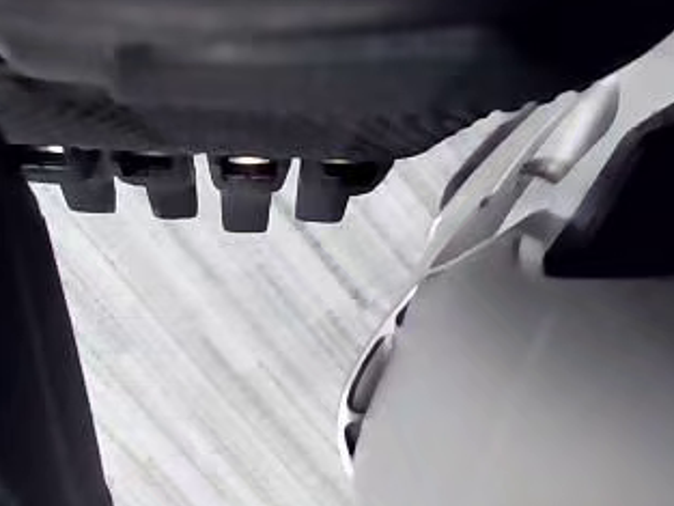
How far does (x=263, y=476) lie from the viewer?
752mm

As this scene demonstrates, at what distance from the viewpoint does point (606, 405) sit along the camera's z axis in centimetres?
11.6

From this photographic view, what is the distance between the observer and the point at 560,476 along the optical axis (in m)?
0.118

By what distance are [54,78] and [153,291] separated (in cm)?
67.6

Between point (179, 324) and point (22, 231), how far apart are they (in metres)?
0.674

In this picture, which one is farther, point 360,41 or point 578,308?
point 578,308

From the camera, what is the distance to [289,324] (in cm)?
69.2

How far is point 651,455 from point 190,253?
0.613m

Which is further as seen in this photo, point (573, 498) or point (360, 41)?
point (573, 498)

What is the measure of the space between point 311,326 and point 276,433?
14.0cm

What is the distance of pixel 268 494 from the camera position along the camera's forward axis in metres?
0.758

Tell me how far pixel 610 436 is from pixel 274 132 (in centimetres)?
8.0

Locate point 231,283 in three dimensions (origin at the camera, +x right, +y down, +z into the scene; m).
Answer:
(-0.113, 0.032, 0.687)

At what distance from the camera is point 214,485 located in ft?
2.522

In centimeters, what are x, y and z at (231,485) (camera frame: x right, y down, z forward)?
(-12.6, 27.7, 76.4)

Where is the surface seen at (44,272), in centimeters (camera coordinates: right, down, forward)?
(-3.0, 0.2, 6.3)

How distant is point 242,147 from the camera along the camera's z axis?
0.254 ft

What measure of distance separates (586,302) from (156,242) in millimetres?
606

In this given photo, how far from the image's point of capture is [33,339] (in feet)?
0.193

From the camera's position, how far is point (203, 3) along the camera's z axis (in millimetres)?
48
